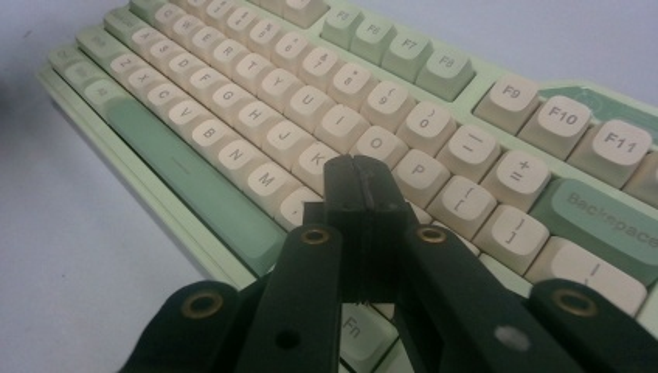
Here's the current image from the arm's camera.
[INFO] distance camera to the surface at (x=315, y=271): 2.5 in
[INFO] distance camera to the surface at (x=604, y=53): 7.1 in
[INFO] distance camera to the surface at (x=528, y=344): 1.8 in
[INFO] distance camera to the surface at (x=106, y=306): 5.7 in
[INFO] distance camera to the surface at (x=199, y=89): 6.3 in
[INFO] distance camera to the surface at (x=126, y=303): 5.7 in
